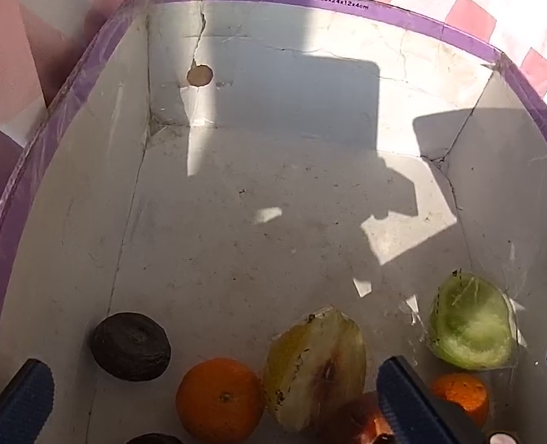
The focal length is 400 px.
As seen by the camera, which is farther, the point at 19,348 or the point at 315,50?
the point at 315,50

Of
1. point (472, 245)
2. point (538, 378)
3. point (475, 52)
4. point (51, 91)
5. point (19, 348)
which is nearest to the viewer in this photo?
point (19, 348)

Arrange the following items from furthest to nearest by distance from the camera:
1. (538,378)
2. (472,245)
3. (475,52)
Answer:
(472,245)
(475,52)
(538,378)

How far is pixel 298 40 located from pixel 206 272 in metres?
0.159

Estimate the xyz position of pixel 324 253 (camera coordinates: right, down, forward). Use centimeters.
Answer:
(3.2, 1.9, 24.8)

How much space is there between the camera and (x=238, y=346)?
205mm

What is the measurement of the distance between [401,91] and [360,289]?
5.63 inches

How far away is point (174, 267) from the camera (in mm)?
225

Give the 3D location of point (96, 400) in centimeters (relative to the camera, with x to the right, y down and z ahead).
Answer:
(-8.9, 9.1, 17.4)

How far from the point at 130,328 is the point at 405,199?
0.687 ft

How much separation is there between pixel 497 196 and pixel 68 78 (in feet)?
0.853

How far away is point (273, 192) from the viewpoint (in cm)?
26.8

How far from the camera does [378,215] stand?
0.272m

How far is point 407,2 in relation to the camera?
0.321m

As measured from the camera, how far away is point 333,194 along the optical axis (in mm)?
275

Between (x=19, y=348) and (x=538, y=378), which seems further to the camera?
(x=538, y=378)

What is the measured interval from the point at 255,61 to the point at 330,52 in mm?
51

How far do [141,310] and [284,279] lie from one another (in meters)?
0.084

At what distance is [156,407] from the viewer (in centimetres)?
17.9

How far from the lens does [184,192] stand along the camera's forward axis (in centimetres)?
25.5

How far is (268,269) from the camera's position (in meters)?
0.235

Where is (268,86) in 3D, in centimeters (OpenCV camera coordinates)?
(-0.1, -9.5, 26.8)

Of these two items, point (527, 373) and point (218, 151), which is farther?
point (218, 151)
